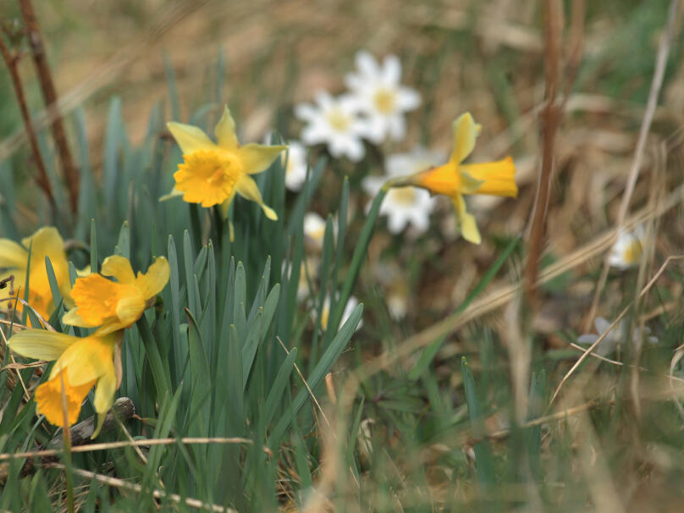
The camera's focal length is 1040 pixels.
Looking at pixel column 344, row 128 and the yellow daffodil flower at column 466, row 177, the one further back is pixel column 344, row 128.
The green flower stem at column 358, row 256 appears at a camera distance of 461 mm.
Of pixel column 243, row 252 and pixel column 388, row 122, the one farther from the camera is pixel column 388, row 122.
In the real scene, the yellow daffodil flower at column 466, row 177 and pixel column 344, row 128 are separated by 173 mm, point to point.
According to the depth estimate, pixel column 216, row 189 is 428 mm from the camera.
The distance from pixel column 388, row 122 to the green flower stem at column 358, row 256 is 192 mm.
